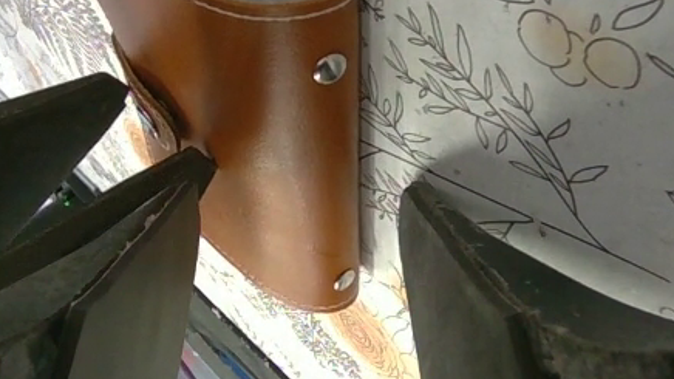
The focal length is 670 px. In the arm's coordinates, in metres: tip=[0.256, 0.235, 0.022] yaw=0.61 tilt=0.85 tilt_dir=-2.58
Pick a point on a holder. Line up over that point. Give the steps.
Holder: at (258, 88)
Spot straight below the gripper: (298, 193)
Gap right in the image ≈ -0.007 m
Gap up in the image ≈ 0.030 m
Image right, in the arm's axes = (cos(yaw), sin(yaw)) = (cos(0.61), sin(0.61)) = (0.820, 0.573)
Image up, in the arm's axes = (-sin(yaw), cos(yaw)) = (-0.573, 0.820)
Move = gap right · image right + gap up · image up = -0.007 · (0.820, 0.573) + 0.030 · (-0.573, 0.820) = (-0.023, 0.021) m
New position = tip + move = (0.256, 0.235) + (-0.023, 0.021) = (0.233, 0.256) m
Length of the move = √((-0.023)² + 0.021²) = 0.031 m
Lined up to begin with (within 0.02 m)? 0.031 ≥ 0.02, so no
